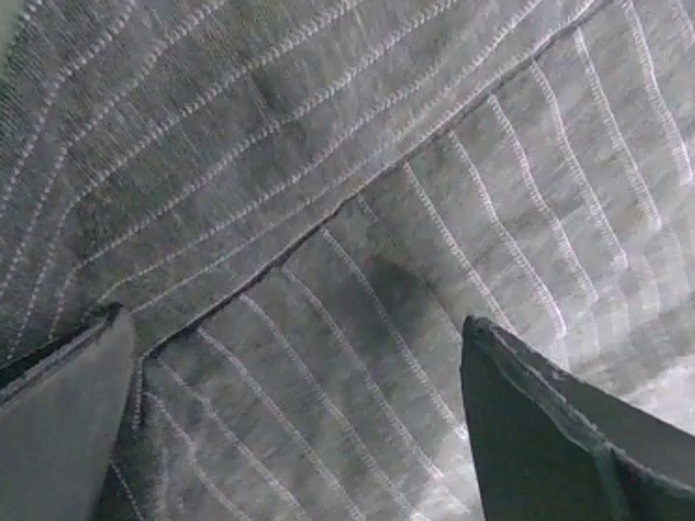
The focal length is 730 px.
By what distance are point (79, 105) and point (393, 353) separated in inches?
3.70

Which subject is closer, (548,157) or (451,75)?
(451,75)

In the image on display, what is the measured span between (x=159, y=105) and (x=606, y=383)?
0.183 meters

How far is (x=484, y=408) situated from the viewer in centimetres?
13.2

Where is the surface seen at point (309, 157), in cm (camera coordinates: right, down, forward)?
(-0.8, -2.0, 14.4)

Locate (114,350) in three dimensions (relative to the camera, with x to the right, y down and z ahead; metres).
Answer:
(-0.045, 0.017, 0.139)

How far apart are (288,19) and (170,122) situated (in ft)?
0.091

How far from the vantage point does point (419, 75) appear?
0.480ft

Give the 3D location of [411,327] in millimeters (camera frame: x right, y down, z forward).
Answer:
(15, 16, 177)

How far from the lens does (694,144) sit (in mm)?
192

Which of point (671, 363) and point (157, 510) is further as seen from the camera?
point (671, 363)

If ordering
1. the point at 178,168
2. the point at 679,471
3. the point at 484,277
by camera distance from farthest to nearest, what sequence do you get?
the point at 484,277, the point at 178,168, the point at 679,471

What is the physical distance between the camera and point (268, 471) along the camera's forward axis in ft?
0.578

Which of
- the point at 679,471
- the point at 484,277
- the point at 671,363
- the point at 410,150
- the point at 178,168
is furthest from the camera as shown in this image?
the point at 671,363

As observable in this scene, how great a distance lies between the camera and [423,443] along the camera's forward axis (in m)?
0.191

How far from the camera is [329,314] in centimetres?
16.9

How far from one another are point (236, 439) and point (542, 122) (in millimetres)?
102

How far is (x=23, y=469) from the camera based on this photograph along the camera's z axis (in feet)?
0.328

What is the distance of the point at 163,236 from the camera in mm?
137

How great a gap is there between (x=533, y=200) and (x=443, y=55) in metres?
0.048

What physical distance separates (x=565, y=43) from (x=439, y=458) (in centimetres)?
10.9

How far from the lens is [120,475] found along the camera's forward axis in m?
0.151

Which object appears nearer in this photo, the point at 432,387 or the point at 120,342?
the point at 120,342
